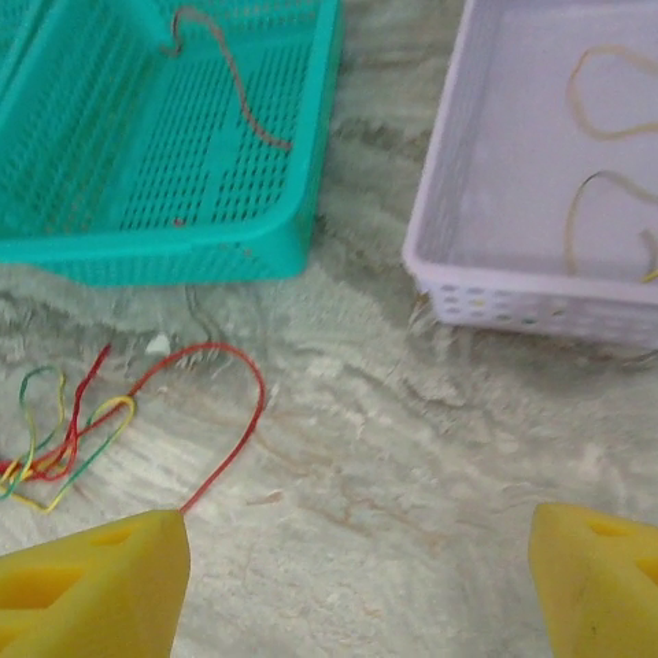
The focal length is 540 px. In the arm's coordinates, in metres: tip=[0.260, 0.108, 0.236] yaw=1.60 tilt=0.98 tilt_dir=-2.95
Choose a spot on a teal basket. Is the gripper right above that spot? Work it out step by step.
Teal basket: at (118, 254)
Where the gripper would land: (459, 597)
Offset right in the image: about -0.166 m
Offset up in the image: about 0.178 m
Image right, in the arm's axes = (cos(yaw), sin(yaw)) = (cos(1.60), sin(1.60)) = (-0.029, 1.000)
Image up, in the arm's axes = (-sin(yaw), cos(yaw)) = (-1.000, -0.029)
Move = offset right * image right + offset up * image up = -0.166 * (-0.029, 1.000) + 0.178 * (-1.000, -0.029) = (-0.173, -0.171) m
Goal = tip + move = (0.260, 0.108) + (-0.173, -0.171) = (0.087, -0.063) m
Length of the move = sqrt((-0.173)^2 + (-0.171)^2) = 0.243 m
Lined up (within 0.02 m)? 0.243 >= 0.02, so no
